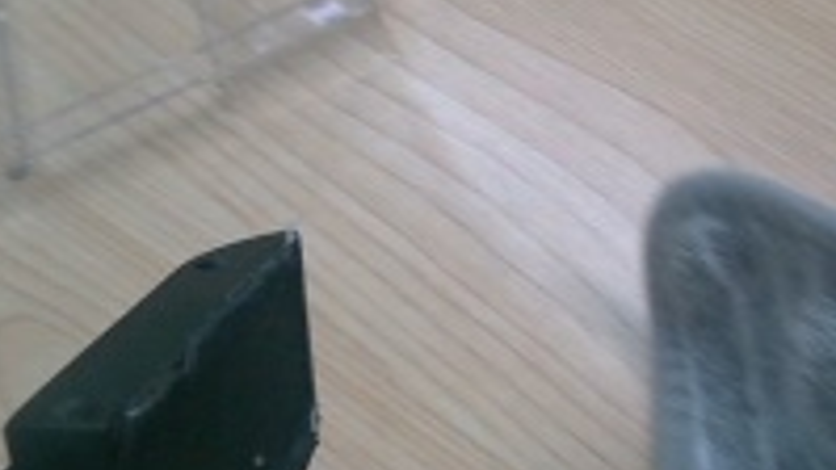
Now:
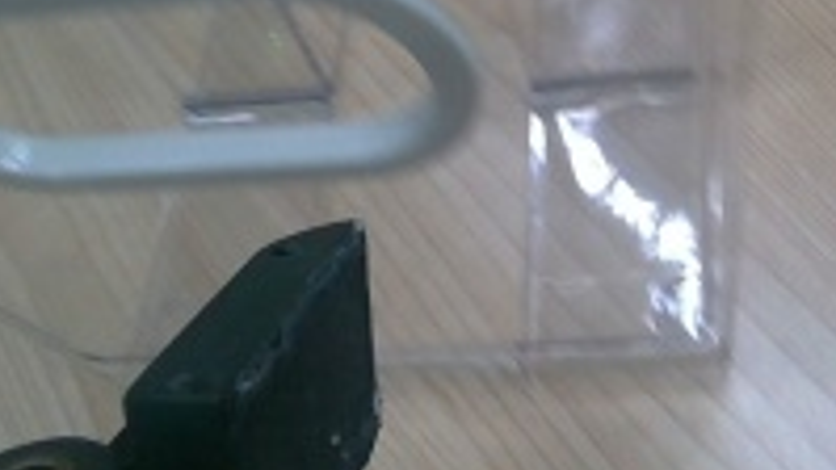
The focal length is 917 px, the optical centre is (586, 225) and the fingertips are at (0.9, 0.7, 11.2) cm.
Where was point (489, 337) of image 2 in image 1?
[162, 60]
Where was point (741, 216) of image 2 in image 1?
out of view
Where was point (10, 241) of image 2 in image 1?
out of view
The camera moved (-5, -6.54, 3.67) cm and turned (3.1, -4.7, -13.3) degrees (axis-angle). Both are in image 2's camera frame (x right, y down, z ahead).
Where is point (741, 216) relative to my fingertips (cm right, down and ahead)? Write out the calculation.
Match in image 1: out of view, so can't triangulate
Depth ~ 21.8 cm
Right of the camera = (x - centre x) * depth / focal length = (741 - 586) * 21.8 / 917 = 3.7 cm
Down from the camera = (y - centre y) * depth / focal length = (216 - 225) * 21.8 / 917 = -0.2 cm
From the fingertips = (right, down, depth) - fingertips = (3.7, -0.2, 21.8) - (0.9, 0.7, 11.2) = (2.8, -0.9, 10.6) cm
Would closing now pinch that exact spot? no
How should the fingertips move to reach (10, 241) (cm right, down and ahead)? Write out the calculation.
Match in image 1: out of view, so can't triangulate
Depth ~ 24.0 cm
Right of the camera = (x - centre x) * depth / focal length = (10 - 586) * 24.0 / 917 = -15.1 cm
Down from the camera = (y - centre y) * depth / focal length = (241 - 225) * 24.0 / 917 = 0.4 cm
From the fingertips = (right, down, depth) - fingertips = (-15.1, 0.4, 24.0) - (0.9, 0.7, 11.2) = (-16.0, -0.3, 12.8) cm
Would closing now pinch that exact spot? no
